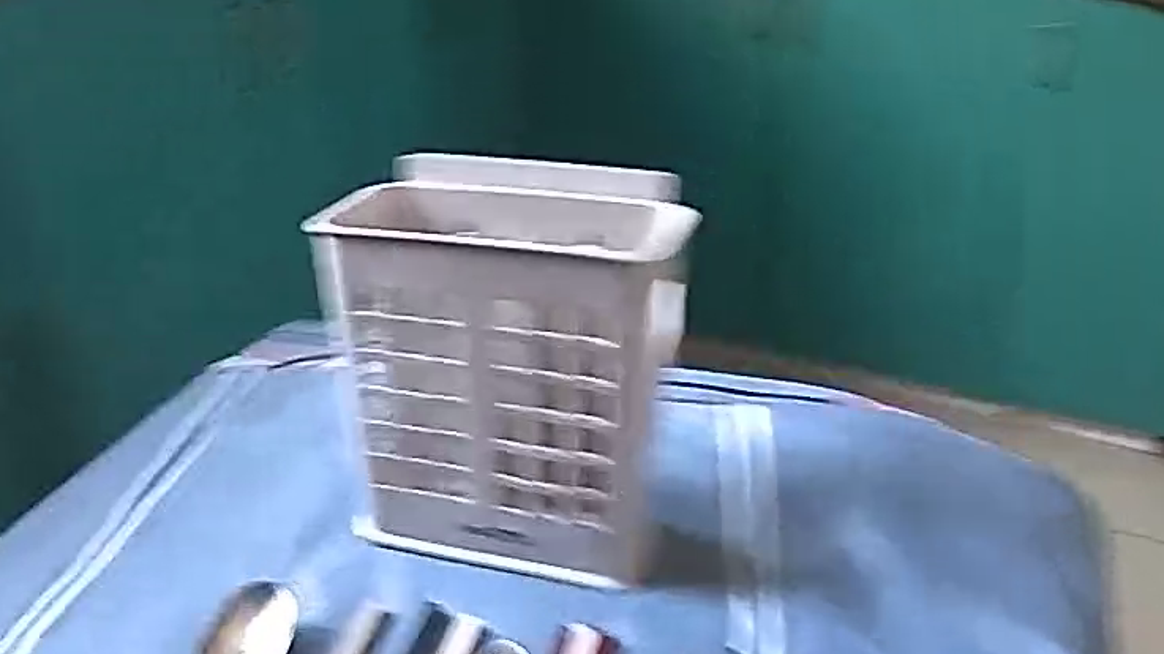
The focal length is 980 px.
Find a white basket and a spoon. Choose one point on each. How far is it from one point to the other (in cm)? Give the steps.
White basket: at (509, 308), depth ≈ 36.9 cm
Spoon: at (245, 643), depth ≈ 38.4 cm
Gap across the image ≈ 17.0 cm
Depth gap = 38.4 − 36.9 = 1.5 cm
Straight-line distance = √(gap across the image² + depth gap²) = √(17.0² + 1.5²) = 17.1 cm
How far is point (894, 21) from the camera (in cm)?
130.2
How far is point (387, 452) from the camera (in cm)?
42.9
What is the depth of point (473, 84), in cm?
145.6
